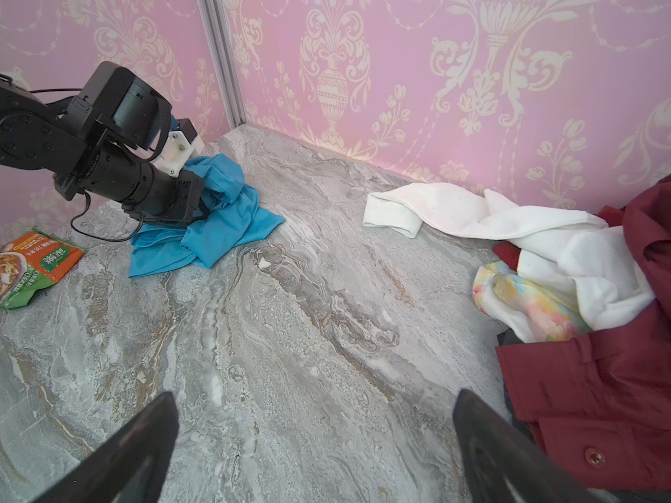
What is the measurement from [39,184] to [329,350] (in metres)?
0.617

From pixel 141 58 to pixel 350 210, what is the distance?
532 mm

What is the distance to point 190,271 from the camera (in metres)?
0.423

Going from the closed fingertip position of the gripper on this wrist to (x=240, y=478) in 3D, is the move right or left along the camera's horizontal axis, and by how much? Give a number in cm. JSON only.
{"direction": "left", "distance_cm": 8.2}

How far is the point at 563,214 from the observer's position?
0.382 m

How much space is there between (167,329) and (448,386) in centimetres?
35.3

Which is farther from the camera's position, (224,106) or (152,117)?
(224,106)

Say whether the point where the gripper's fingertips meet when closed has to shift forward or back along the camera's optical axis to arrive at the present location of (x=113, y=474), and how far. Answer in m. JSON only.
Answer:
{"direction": "back", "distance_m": 0.033}

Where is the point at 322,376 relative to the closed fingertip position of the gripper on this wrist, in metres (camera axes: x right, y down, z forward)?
(-0.007, 0.087, 0.234)

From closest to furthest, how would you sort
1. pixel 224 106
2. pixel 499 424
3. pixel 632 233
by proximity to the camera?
pixel 499 424 < pixel 632 233 < pixel 224 106

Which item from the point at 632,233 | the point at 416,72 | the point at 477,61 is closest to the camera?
the point at 632,233

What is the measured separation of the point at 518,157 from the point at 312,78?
419 millimetres

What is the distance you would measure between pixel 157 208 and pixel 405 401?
37.2cm

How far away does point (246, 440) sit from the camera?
286 millimetres

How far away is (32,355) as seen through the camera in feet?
1.095

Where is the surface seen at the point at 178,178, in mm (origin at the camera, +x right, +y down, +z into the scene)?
(-219, -95, 372)

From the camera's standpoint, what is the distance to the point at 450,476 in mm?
276

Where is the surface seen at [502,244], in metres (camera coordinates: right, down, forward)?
(0.242, -0.010, 0.437)

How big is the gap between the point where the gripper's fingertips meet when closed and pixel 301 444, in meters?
0.235

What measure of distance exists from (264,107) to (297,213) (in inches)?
15.03

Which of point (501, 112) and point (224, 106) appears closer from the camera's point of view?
point (501, 112)

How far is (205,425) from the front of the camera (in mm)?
294

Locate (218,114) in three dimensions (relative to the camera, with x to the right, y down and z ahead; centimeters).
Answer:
(-32.8, -35.9, 75.3)

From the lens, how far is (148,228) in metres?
0.423

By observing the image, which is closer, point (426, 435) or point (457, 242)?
point (426, 435)

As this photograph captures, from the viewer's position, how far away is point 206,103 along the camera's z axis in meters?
0.710

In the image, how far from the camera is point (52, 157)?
235mm
